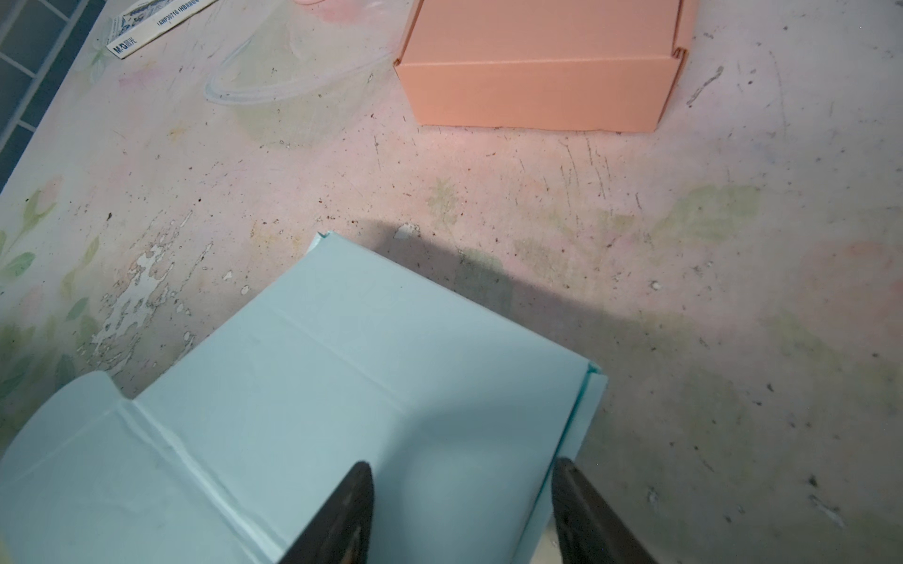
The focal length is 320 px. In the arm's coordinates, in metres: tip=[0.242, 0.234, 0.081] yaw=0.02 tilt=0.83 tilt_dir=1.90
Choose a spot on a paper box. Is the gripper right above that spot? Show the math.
Paper box: at (359, 365)
Where the gripper would land: (461, 473)
Error right in the image ≈ -0.041 m
Error up in the image ≈ 0.033 m
Image right, in the arm's axes = (cos(yaw), sin(yaw)) = (cos(0.02), sin(0.02)) = (1.000, 0.020)
Image up, in the arm's axes = (-sin(yaw), cos(yaw)) = (-0.020, 1.000)
Move = error right × image right + error up × image up = -0.041 × (1.000, 0.020) + 0.033 × (-0.020, 1.000) = (-0.042, 0.032) m
Target = tip + move = (0.242, 0.234) + (-0.042, 0.032) = (0.200, 0.266) m
Length of the move = √((-0.042)² + 0.032²) = 0.053 m
Lined up (within 0.02 m)? 0.053 ≥ 0.02, so no
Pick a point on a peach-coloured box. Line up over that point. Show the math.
Peach-coloured box: at (500, 63)
Where the gripper would land: (461, 473)
Error right in the image ≈ 0.017 m
Error up in the image ≈ 0.179 m
Image right, in the arm's axes = (cos(yaw), sin(yaw)) = (cos(0.02), sin(0.02)) = (1.000, 0.020)
Image up, in the arm's axes = (-sin(yaw), cos(yaw)) = (-0.020, 1.000)
Move = error right × image right + error up × image up = 0.017 × (1.000, 0.020) + 0.179 × (-0.020, 1.000) = (0.013, 0.179) m
Target = tip + move = (0.242, 0.234) + (0.013, 0.179) = (0.255, 0.413) m
Length of the move = √(0.013² + 0.179²) = 0.179 m
Lined up before moving (within 0.02 m)? 0.179 ≥ 0.02, so no
